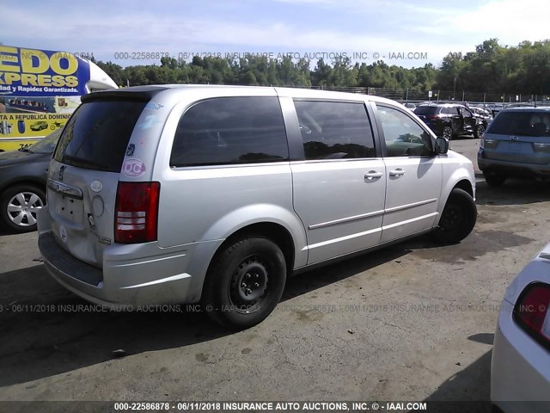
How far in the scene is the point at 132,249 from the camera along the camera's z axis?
2.85m

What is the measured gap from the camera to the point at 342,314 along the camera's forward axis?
380 cm

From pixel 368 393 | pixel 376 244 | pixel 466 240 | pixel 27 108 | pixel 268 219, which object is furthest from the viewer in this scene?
pixel 27 108

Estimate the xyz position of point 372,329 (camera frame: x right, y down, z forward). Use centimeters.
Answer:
(78, 99, 353)

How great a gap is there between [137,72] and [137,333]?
1685 cm

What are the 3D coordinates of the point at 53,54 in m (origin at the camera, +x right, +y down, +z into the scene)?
(-4.93, -3.38, 9.82)

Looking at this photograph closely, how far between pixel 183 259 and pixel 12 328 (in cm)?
166

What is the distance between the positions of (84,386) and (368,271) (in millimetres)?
2994

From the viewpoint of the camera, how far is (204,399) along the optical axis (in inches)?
106

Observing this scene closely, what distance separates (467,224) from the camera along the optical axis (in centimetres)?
561

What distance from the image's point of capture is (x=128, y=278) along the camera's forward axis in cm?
287

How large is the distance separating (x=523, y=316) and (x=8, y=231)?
20.8 ft

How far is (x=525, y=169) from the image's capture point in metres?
8.48

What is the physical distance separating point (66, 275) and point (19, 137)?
25.1 ft

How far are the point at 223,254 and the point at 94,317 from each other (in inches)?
55.0

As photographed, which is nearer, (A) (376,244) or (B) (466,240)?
(A) (376,244)

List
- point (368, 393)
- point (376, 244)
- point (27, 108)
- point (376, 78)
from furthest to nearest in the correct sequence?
point (376, 78) → point (27, 108) → point (376, 244) → point (368, 393)

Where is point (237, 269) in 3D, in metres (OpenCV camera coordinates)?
(-0.28, 0.48, 3.35)

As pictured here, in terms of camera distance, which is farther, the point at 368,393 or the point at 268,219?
the point at 268,219

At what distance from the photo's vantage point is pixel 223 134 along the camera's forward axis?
3305 millimetres

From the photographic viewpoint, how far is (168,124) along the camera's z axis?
3.02 metres

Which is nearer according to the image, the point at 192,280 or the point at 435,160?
the point at 192,280

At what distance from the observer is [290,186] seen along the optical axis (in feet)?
11.7
